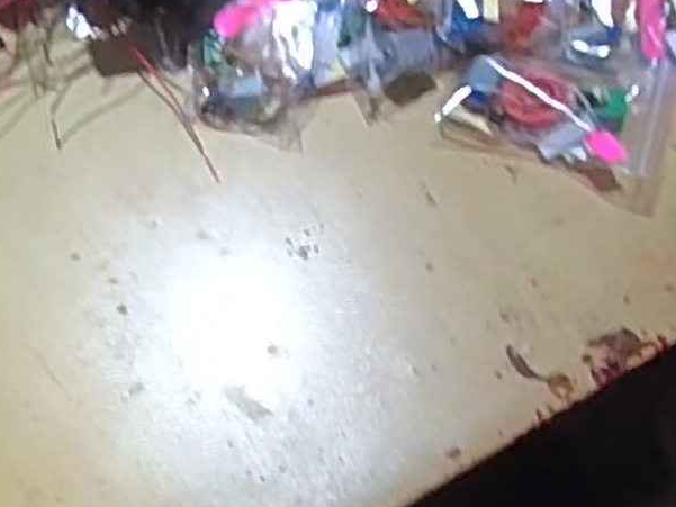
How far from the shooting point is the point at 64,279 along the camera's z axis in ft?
1.338

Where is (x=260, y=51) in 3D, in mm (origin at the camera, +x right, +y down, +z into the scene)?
(-42, -106, 448)

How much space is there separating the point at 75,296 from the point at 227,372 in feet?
0.285

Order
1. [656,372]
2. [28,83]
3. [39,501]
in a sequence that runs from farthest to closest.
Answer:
[656,372]
[28,83]
[39,501]

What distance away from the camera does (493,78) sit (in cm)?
46.3

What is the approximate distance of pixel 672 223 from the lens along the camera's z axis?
0.443 m

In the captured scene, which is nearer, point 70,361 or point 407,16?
point 70,361

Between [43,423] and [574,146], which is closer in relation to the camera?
[43,423]

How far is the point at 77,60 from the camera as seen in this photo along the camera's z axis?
469 mm

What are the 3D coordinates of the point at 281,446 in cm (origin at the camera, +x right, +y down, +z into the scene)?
(-2.6, 8.9, 37.7)

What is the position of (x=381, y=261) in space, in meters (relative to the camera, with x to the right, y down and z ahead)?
(0.021, 0.005, 0.423)

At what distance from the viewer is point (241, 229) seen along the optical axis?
42.6 cm

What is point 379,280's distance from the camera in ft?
1.370

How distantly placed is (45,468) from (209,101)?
0.211 metres

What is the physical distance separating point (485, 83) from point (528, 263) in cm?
10.3

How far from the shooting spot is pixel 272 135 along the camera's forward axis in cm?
45.2

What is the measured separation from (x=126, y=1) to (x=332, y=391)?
24.3 cm

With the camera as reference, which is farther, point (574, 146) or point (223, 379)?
point (574, 146)

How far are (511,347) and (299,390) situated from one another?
0.103 meters

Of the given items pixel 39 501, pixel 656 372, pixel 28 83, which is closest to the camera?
pixel 39 501

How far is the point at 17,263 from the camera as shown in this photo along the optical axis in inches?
16.17

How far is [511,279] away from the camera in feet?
1.390

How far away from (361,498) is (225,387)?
8.0 centimetres
